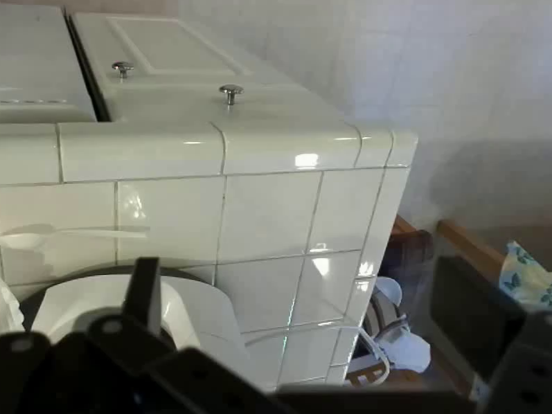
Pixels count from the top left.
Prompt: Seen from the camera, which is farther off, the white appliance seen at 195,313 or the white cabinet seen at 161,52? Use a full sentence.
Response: Between the white cabinet seen at 161,52 and the white appliance seen at 195,313, the one that lies farther from the camera is the white cabinet.

